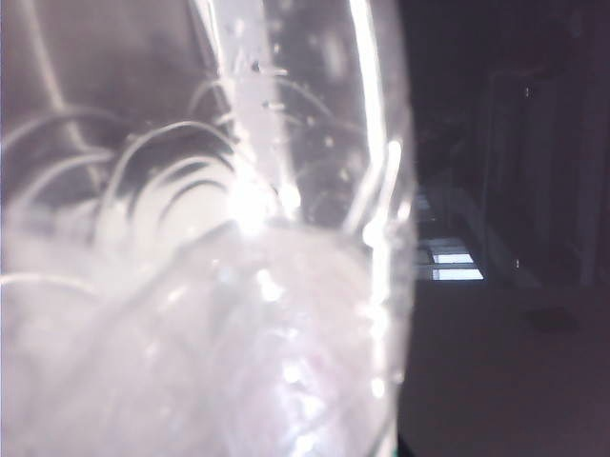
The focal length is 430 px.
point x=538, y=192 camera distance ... 43.7 centimeters
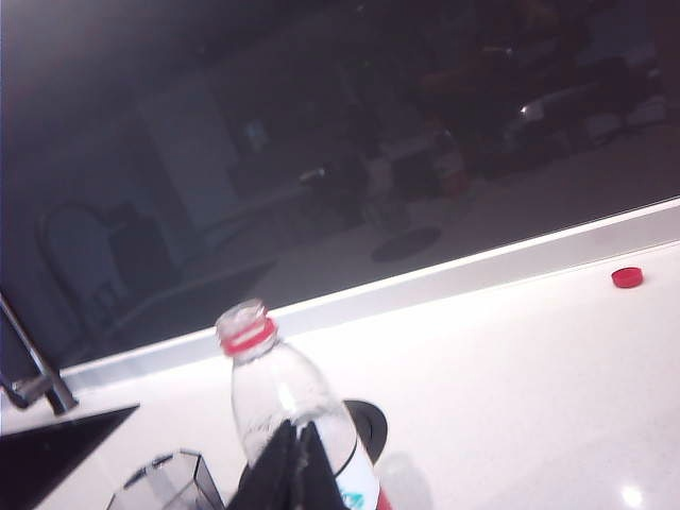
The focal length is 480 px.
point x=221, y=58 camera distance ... 73.1 centimeters
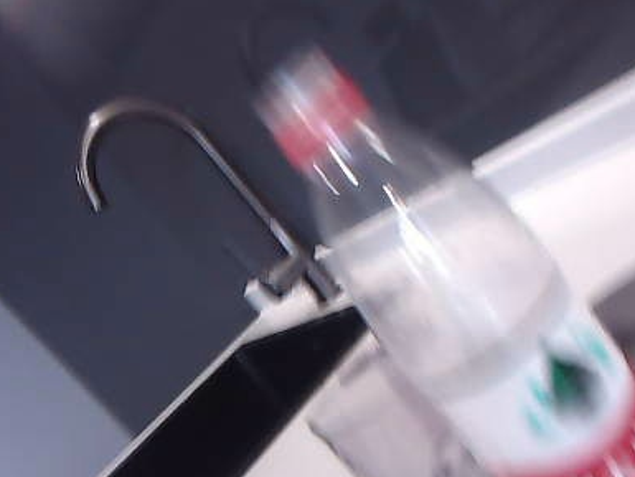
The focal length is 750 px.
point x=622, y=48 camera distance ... 70.2 centimeters
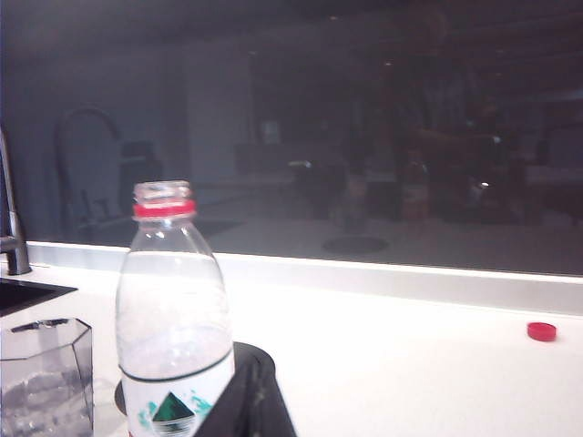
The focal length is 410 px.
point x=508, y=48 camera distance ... 59.0 centimeters
